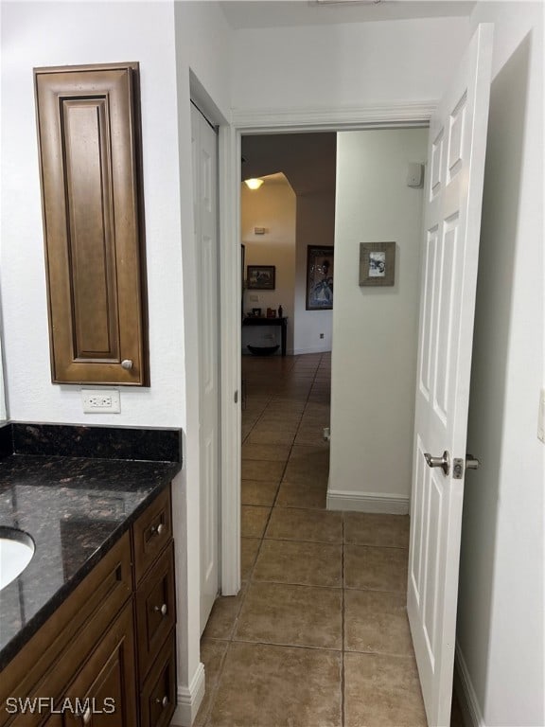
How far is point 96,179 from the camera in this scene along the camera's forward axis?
1.48 m

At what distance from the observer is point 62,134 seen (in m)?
1.47

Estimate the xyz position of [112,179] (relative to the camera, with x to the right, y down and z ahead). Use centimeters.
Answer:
(-46, -53, 148)

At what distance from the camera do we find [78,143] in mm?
1473

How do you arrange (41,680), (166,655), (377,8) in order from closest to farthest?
(41,680)
(166,655)
(377,8)

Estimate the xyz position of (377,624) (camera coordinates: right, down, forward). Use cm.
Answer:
(45, 112, 221)

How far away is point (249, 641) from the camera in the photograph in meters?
2.10

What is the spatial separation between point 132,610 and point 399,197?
8.21 feet

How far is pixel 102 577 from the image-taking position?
1152 mm

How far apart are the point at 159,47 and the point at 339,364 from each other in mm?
2073

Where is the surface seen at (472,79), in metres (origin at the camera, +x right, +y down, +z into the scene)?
(0.52, -0.74, 1.33)

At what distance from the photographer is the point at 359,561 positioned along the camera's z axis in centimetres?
269

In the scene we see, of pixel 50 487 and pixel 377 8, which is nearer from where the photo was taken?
pixel 50 487

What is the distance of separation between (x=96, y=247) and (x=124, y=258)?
0.10m

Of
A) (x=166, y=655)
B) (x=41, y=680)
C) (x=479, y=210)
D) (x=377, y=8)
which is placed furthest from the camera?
(x=377, y=8)

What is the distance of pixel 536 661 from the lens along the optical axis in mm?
1157

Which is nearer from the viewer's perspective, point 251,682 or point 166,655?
point 166,655

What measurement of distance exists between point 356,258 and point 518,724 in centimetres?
232

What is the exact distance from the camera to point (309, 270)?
31.2 feet

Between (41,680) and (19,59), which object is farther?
(19,59)

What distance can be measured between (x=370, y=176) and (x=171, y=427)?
2.04m

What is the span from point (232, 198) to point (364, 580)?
6.22 feet

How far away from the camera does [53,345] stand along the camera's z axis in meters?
1.58
